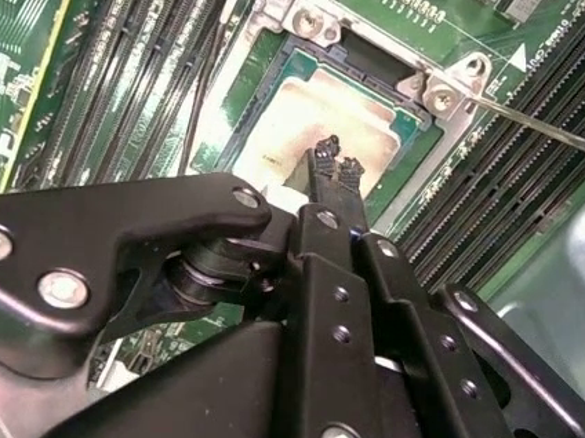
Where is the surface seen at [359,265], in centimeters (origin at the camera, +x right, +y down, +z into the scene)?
(1.5, 1.1, 12.7)

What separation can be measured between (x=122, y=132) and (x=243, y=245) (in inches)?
3.29

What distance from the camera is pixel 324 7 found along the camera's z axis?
0.15m

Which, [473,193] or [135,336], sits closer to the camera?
[473,193]

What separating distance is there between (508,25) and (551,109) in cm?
3.0

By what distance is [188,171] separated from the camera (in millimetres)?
180

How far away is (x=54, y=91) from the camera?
0.15 m

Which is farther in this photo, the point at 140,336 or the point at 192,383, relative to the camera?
the point at 140,336

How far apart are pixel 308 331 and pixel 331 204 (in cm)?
6.6

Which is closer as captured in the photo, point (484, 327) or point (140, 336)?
point (484, 327)

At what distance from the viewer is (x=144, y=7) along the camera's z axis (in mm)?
153

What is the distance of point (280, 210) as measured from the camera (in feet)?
0.42

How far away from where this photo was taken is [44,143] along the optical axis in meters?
0.17

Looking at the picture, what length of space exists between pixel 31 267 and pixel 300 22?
0.11 m

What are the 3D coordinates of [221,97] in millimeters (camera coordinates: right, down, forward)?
(-22, -38, 167)

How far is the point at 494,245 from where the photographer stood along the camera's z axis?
0.638 ft

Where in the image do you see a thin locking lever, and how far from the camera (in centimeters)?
(573, 141), 12.1 centimeters

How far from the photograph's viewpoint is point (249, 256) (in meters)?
0.11
